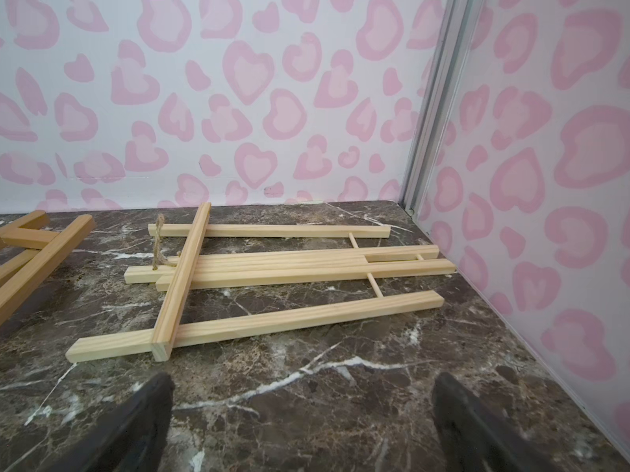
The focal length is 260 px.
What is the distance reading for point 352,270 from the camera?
1.041ft

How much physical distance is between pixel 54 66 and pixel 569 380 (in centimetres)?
72.4

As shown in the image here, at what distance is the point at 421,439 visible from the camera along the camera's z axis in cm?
19.5

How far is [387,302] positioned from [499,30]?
359 millimetres

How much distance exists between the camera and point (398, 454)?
0.609ft

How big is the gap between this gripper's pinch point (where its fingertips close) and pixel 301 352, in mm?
154

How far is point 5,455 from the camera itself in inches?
6.35

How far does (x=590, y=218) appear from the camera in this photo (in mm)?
276

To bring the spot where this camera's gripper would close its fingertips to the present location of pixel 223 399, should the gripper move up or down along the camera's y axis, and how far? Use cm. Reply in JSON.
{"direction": "down", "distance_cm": 6.8}

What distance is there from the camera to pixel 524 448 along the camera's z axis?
65 millimetres

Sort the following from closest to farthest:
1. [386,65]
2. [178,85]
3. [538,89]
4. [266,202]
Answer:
[538,89]
[178,85]
[386,65]
[266,202]

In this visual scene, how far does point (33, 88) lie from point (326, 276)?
0.472 metres

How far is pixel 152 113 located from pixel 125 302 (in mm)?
274

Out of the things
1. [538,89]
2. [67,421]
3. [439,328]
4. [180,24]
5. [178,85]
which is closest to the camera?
[67,421]

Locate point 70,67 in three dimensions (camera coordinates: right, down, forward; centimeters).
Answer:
(-33.7, -21.7, 34.4)

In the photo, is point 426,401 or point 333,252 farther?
point 333,252

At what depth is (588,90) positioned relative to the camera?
272 mm

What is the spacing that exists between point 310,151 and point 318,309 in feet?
0.950

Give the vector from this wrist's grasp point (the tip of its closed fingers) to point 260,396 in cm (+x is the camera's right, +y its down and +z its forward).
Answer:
(-3.9, 6.8, 11.2)

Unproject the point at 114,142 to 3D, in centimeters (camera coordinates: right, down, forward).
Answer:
(-31.6, -13.7, 39.9)

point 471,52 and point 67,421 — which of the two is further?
point 471,52

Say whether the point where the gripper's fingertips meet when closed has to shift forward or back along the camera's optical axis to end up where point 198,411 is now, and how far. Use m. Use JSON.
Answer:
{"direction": "forward", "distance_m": 0.099}

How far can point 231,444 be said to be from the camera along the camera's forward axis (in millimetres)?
180

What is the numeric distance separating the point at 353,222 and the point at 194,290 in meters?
0.255

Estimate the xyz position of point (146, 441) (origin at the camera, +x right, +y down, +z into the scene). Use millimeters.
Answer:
(-52, 59, 78)

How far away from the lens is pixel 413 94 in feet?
1.480
